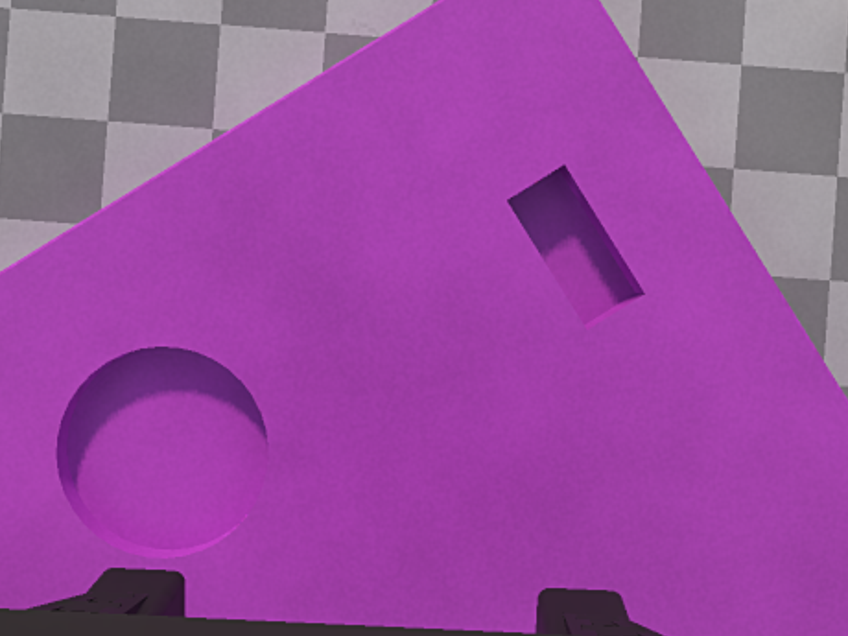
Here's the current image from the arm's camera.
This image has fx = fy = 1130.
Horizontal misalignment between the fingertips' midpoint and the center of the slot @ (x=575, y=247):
5 cm
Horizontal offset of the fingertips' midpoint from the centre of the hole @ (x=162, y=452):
3 cm
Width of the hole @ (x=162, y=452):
3 cm
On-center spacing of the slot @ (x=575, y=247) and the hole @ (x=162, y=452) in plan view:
7 cm
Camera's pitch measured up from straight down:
2 deg
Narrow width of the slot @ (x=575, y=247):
1 cm
